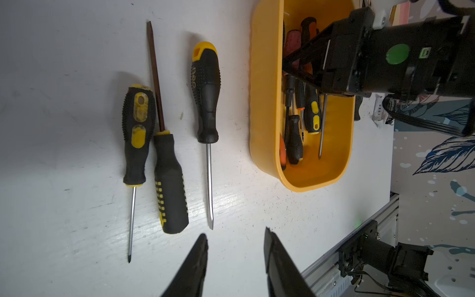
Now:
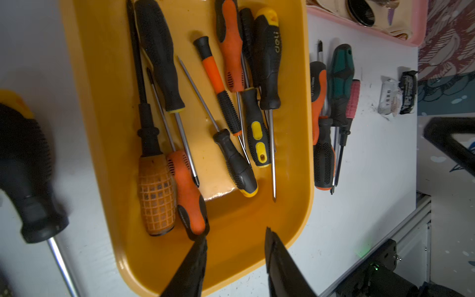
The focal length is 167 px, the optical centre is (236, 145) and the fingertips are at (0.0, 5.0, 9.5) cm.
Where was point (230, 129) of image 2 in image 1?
[298, 105]
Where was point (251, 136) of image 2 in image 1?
[311, 111]
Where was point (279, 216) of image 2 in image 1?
[324, 166]
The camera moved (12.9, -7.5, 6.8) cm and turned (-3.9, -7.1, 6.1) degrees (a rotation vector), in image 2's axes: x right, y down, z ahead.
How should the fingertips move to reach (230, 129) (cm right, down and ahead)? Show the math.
Same point in image 1: (298, 105)
Lens distortion: small
Without the rotation = (298, 105) rotated by (3.9, 7.1, -6.1) degrees = (319, 82)
Shift in x = 319 − 230 = 89 px
Pixels from centre = 319 − 236 = 83 px
Depth = (focal length × move right − pixels from centre × move ahead) ÷ shift = (167 × 12.9 − 83 × 6.8) ÷ 89 = (2154.3 − 564.4) ÷ 89 = 1589.9 ÷ 89 = 17.9 cm
Right of the camera = (x − centre x) × depth ÷ focal length = (230 − 236) × 17.9 ÷ 167 = -0.6 cm
Down from the camera = (y − centre y) × depth ÷ focal length = (129 − 145) × 17.9 ÷ 167 = -1.7 cm
Offset = (right, down, depth) − fingertips = (-0.6, -1.7, 17.9) − (0.0, 5.0, 9.5) = (-0.6, -6.7, 8.4) cm
Between the fingers? no
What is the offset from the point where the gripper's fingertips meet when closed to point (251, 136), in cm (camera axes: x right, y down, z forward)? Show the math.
Same point in image 1: (311, 111)
Lens distortion: small
Without the rotation = (311, 111) rotated by (3.9, 7.1, -6.1) degrees = (334, 87)
Shift in x = 334 − 251 = 83 px
Pixels from centre = 334 − 236 = 98 px
Depth = (focal length × move right − pixels from centre × move ahead) ÷ shift = (167 × 12.9 − 98 × 6.8) ÷ 83 = (2154.3 − 666.4) ÷ 83 = 1487.9 ÷ 83 = 17.9 cm
Right of the camera = (x − centre x) × depth ÷ focal length = (251 − 236) × 17.9 ÷ 167 = 1.6 cm
Down from the camera = (y − centre y) × depth ÷ focal length = (136 − 145) × 17.9 ÷ 167 = -1.0 cm
Offset = (right, down, depth) − fingertips = (1.6, -1.0, 17.9) − (0.0, 5.0, 9.5) = (1.6, -6.0, 8.4) cm
Between the fingers? no
